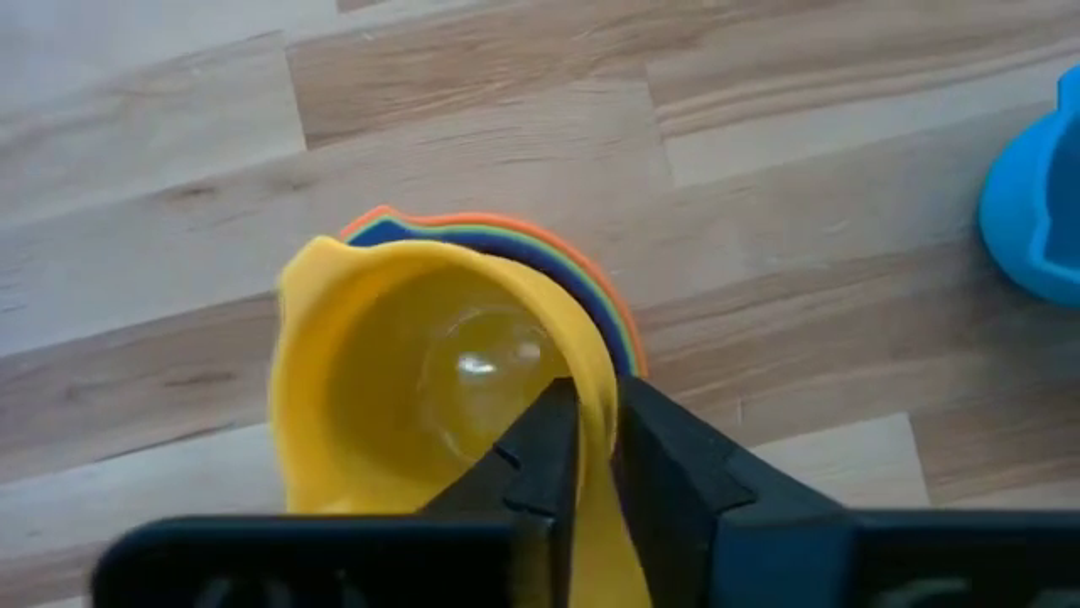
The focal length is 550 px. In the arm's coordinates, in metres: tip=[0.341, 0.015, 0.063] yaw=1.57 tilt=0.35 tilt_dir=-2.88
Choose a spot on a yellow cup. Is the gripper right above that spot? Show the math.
Yellow cup: pixel (432, 331)
Going straight down, the gripper lands at: (604, 356)
Error right in the image ≈ -0.041 m
Error up in the image ≈ 0.011 m
Image right, in the arm's axes = (cos(yaw), sin(yaw)) = (cos(1.57), sin(1.57)) = (0.001, 1.000)
Image up, in the arm's axes = (-sin(yaw), cos(yaw)) = (-1.000, 0.001)
Move = error right · image right + error up · image up = -0.041 · (0.001, 1.000) + 0.011 · (-1.000, 0.001) = (-0.011, -0.041) m
Target = tip + move = (0.341, 0.015) + (-0.011, -0.041) = (0.330, -0.026) m
Distance to move = √((-0.011)² + (-0.041)²) = 0.042 m
Lined up (within 0.02 m)? 0.042 ≥ 0.02, so no
